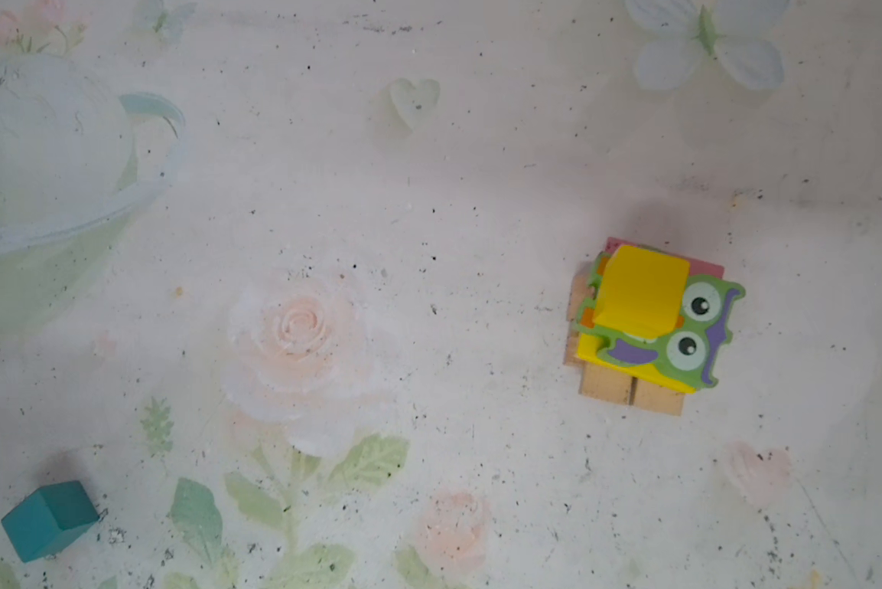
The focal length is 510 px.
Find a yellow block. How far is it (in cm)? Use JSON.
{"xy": [639, 296], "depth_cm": 21.7}
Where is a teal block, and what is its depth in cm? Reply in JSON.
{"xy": [53, 516], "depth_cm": 30.4}
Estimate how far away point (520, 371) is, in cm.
31.1
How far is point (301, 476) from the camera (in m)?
0.319
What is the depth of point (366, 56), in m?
0.346
